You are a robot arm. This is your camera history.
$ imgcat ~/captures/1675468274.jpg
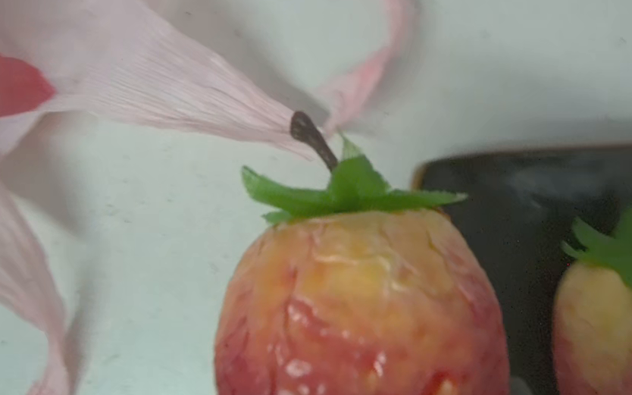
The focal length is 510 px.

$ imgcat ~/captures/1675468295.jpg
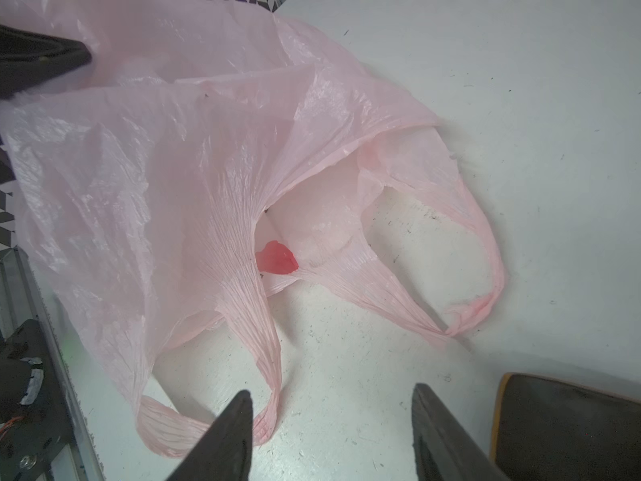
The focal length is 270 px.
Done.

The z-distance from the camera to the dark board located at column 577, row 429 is 15 cm.
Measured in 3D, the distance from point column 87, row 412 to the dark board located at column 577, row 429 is 41 cm.
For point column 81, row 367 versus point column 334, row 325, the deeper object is point column 81, row 367.
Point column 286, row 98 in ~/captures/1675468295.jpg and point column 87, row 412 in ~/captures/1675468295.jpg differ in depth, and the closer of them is point column 286, row 98 in ~/captures/1675468295.jpg.
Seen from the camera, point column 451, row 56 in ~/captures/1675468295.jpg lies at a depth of 35 cm.
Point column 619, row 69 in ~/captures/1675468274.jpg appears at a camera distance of 20 cm.
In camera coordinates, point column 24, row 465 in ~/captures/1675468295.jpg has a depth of 26 cm.
